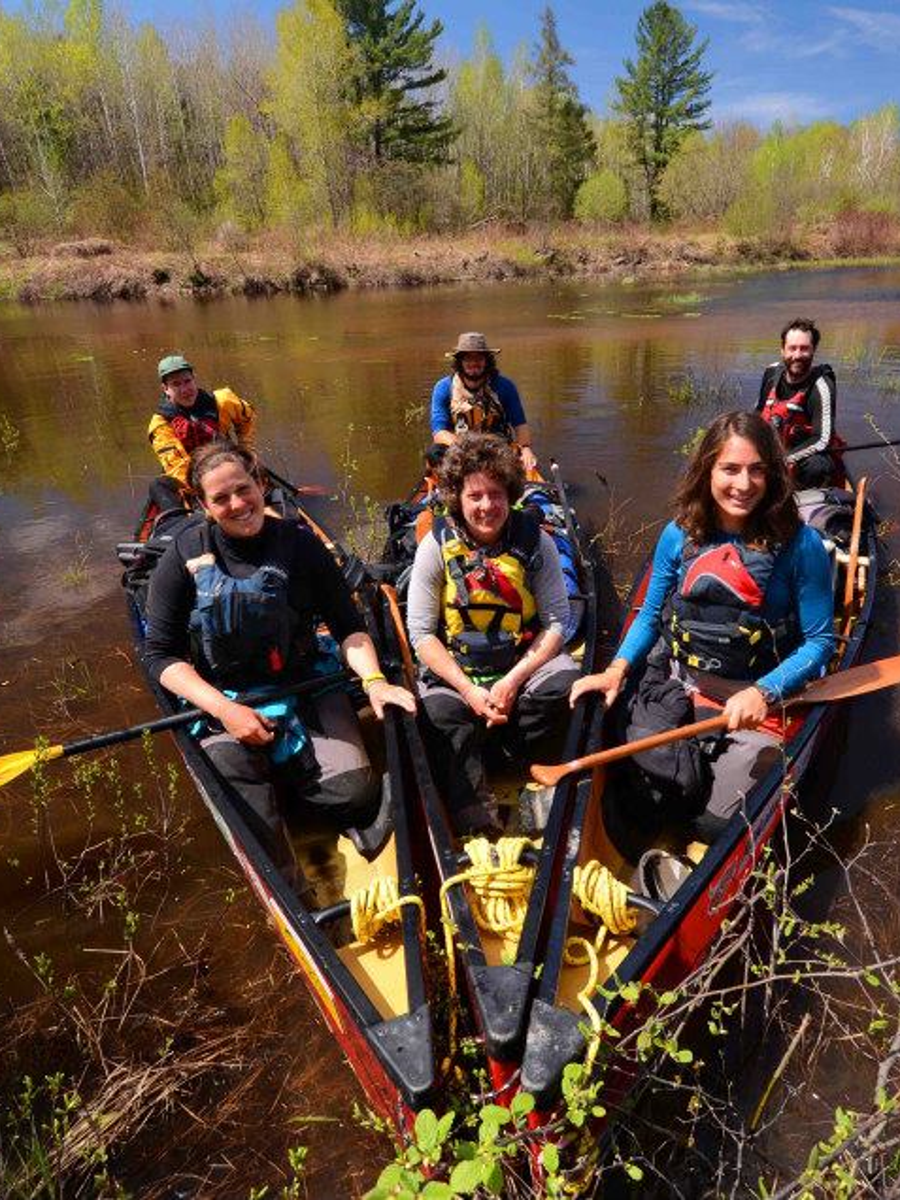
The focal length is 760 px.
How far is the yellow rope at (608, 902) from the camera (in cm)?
264.3
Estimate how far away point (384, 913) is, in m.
2.654
